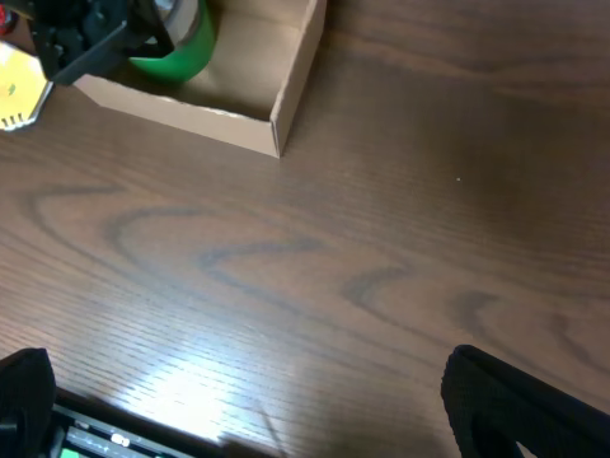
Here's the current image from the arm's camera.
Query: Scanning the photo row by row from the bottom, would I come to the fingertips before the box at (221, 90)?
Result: Yes
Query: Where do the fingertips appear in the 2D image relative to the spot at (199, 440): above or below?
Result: Above
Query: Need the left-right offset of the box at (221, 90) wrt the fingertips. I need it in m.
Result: Left by 0.026 m
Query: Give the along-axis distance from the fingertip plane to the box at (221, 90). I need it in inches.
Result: 13.7 in
